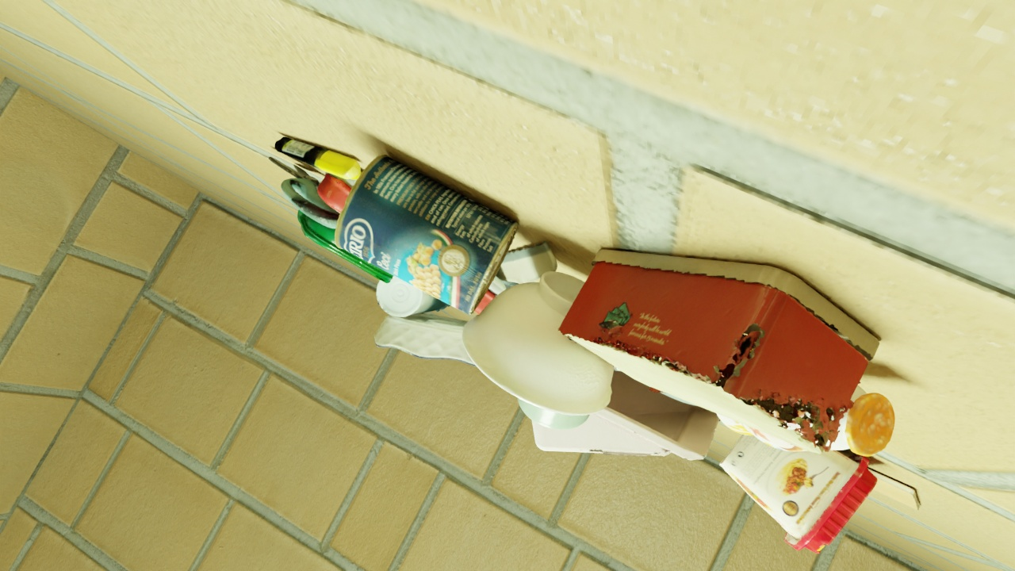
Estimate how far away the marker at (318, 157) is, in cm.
63.5
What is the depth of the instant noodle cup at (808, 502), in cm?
77.0
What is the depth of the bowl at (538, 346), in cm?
51.8
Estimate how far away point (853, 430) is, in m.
0.412
